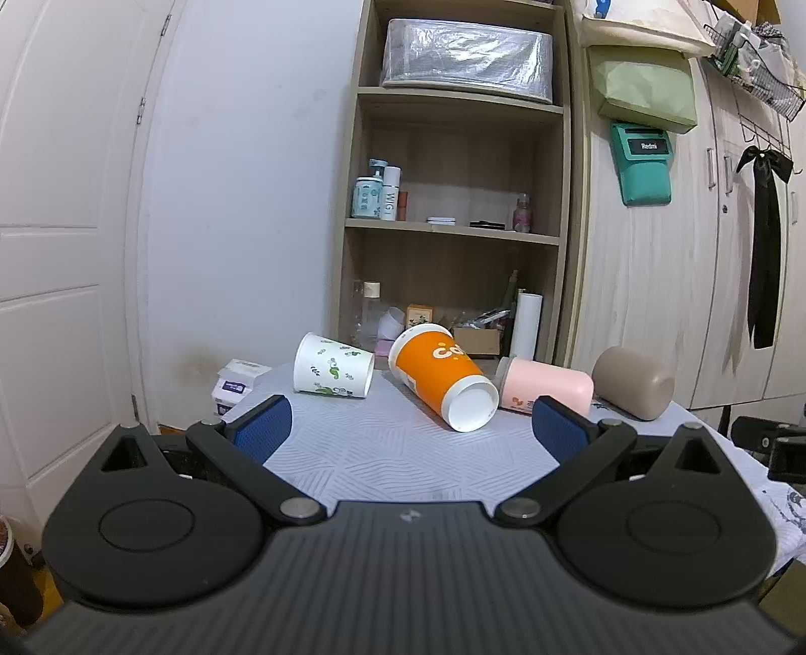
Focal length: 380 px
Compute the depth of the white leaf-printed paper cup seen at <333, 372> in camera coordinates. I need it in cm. 39.9 cm, roughly.
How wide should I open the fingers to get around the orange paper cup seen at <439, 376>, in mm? Something like 68 mm.
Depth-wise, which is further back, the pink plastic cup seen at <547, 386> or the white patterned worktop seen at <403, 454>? That's the pink plastic cup.
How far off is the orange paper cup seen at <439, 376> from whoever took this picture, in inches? Close to 15.0 in.
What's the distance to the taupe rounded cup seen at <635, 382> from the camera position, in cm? 40.1 cm, roughly.
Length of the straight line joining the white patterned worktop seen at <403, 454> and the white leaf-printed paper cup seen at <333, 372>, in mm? 128 mm or so.
